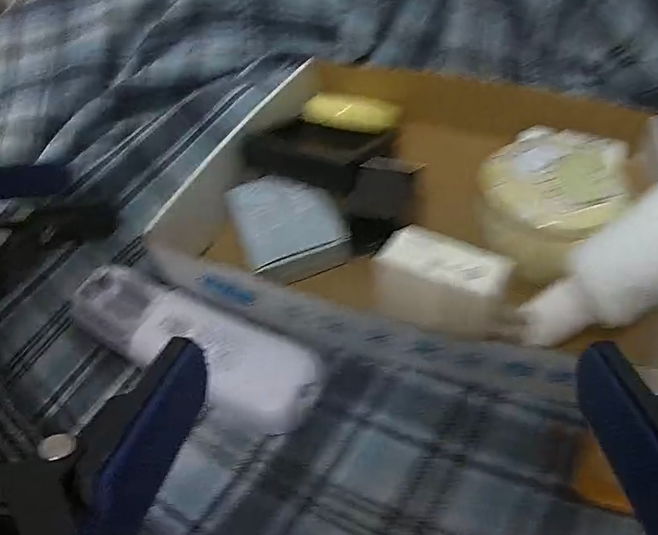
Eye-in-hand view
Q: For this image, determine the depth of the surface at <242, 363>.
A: Roughly 0.202 meters
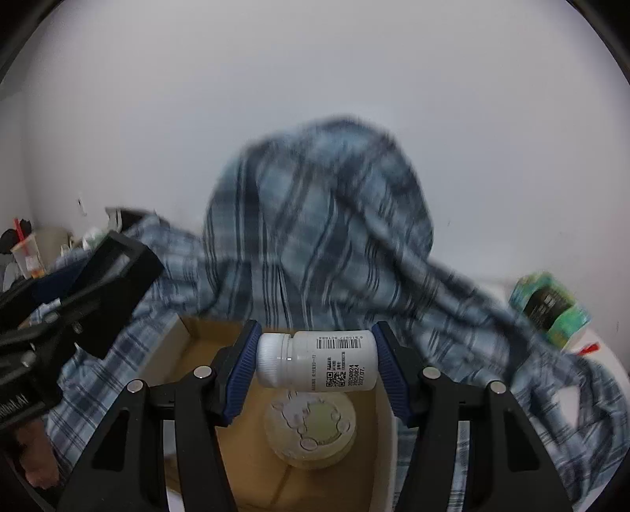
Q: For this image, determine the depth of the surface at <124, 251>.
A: Roughly 0.116 meters
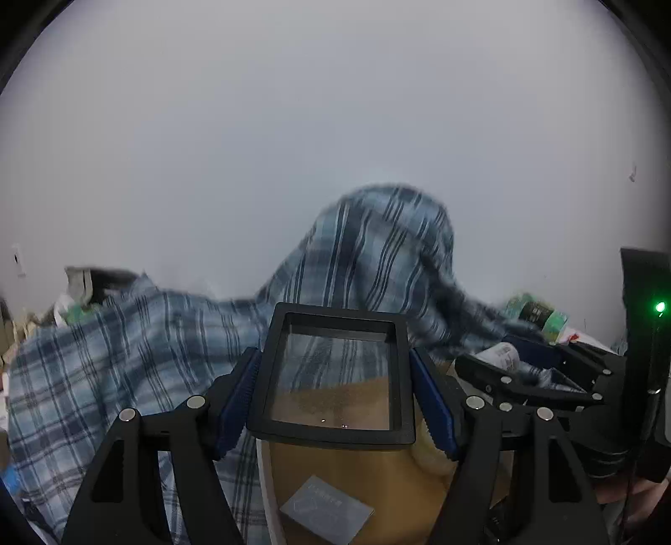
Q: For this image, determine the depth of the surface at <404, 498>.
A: Roughly 0.168 meters
